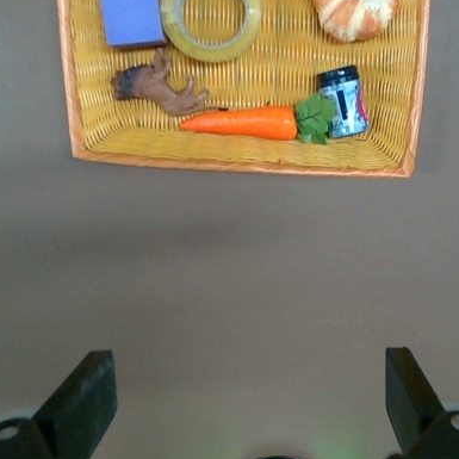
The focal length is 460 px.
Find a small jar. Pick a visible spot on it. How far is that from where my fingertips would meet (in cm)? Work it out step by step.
Where the fingertips would meet: at (251, 355), depth ≈ 16.4 cm
Small jar: at (341, 84), depth ≈ 53.1 cm
Forward = object depth - fingertip depth = 53.1 - 16.4 = 36.7 cm
Right of the fingertips ≈ 8.0 cm
Down from the fingertips ≈ -17.9 cm
Total distance = √(forward² + right² + down²) = √(36.7² + 8.0² + (-17.9)²) = 41.6 cm
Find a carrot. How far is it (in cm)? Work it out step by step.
Position in the image: (272, 123)
Opposite edges: (180, 123), (296, 123)
Span in pixels = 296 - 180 = 116 px
Actual span ≈ 14.1 cm
Distance = focal length × actual span / span in pixels = 460 × 14.1 / 116 = 55.9 cm
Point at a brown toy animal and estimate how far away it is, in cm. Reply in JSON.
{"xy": [142, 81], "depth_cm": 53.6}
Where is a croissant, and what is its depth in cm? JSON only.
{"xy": [354, 13], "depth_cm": 51.0}
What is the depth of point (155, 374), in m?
0.65
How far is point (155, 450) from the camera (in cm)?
67.3
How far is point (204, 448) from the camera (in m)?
0.68
